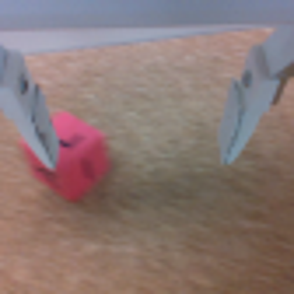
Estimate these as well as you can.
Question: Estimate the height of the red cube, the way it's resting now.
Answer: about 0.037 m

